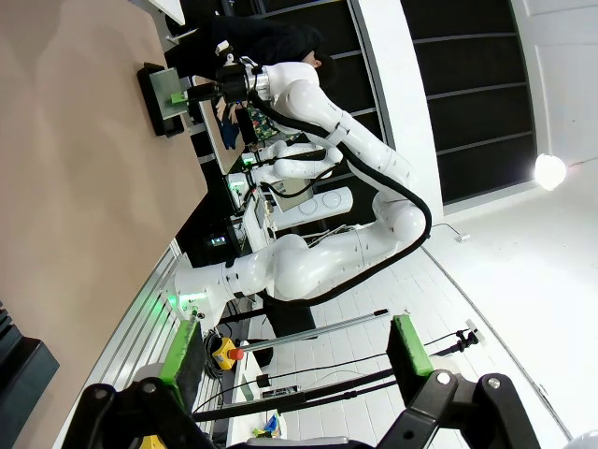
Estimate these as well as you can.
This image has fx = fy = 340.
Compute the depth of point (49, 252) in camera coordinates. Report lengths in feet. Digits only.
1.0
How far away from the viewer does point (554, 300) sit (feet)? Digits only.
9.1
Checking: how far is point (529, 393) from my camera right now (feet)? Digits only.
6.6
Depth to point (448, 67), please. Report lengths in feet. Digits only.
14.4
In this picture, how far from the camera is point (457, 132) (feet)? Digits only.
15.7
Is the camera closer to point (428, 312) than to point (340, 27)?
yes
